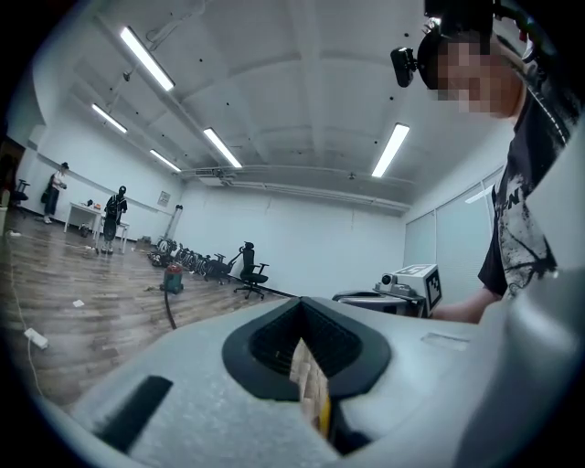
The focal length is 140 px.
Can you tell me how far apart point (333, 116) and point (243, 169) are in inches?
110.77

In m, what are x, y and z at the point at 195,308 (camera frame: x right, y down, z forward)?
(-1.469, 1.108, 1.575)

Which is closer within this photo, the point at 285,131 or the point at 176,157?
the point at 285,131

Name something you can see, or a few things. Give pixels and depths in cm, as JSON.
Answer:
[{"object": "vacuum cleaner", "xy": [172, 280], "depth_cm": 171.9}]

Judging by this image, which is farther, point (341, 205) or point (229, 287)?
point (341, 205)

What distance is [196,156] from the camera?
371.8 cm

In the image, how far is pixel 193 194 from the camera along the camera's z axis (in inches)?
187.57

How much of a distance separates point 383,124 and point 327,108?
1.131m

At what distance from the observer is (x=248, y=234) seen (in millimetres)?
3924

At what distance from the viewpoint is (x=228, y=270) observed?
10.732 ft

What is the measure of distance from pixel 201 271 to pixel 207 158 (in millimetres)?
3592

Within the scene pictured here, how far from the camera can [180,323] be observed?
3.733 ft

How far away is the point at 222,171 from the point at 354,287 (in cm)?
503.3

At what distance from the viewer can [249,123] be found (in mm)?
2615

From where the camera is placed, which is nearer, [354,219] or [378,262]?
[378,262]

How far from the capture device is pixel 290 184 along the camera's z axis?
379.7cm

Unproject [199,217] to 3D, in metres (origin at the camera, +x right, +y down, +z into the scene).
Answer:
(-3.532, -0.526, 4.400)

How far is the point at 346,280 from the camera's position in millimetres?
3225
